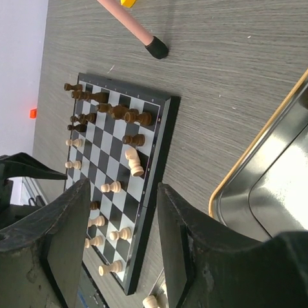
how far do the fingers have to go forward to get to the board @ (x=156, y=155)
roughly 0.135m
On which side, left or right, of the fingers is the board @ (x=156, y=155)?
right
